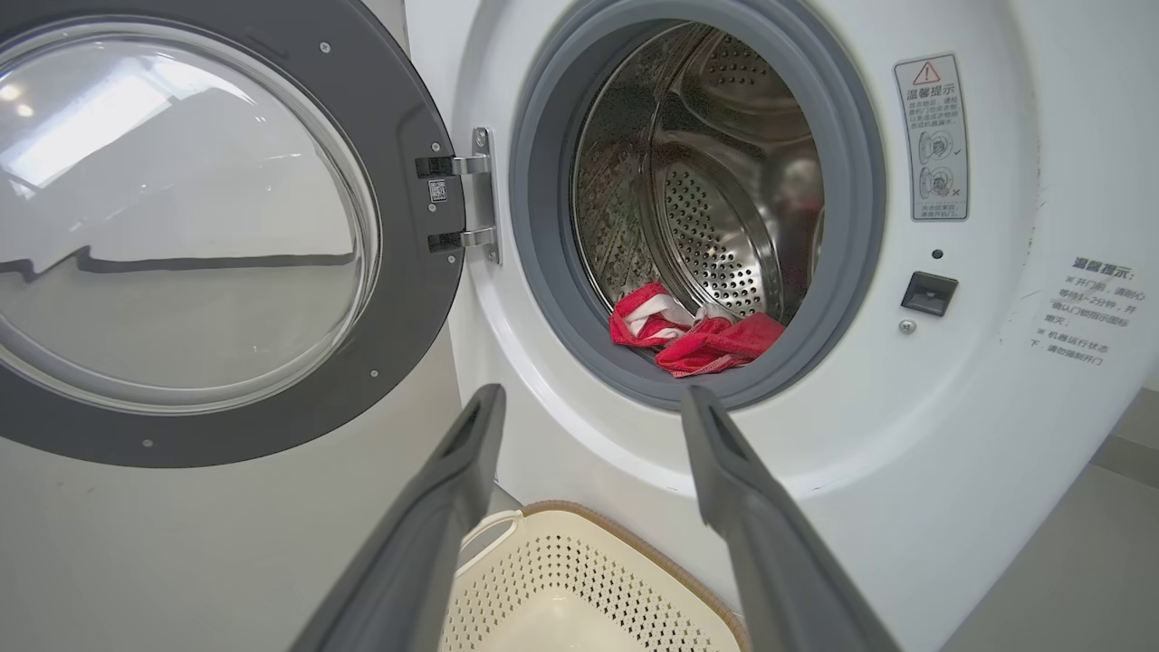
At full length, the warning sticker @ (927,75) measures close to 0.083m.
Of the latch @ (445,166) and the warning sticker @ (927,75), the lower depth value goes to the warning sticker.
